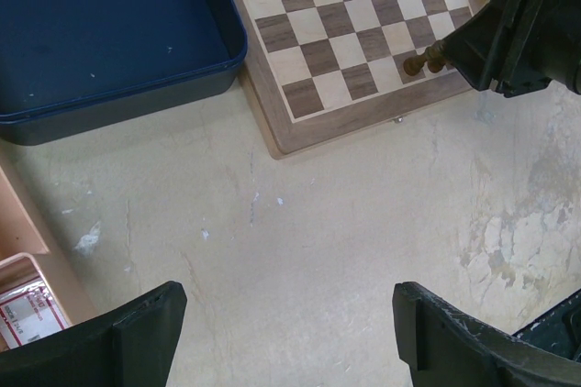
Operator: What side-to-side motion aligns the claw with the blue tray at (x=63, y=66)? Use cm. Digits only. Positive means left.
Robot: +18.0
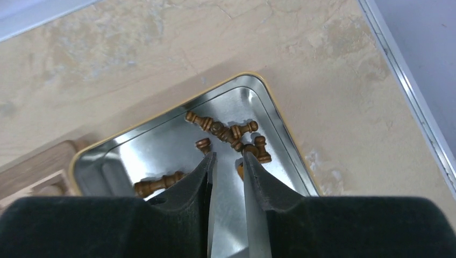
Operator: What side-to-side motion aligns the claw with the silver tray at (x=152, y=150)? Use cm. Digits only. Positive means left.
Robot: +8.2
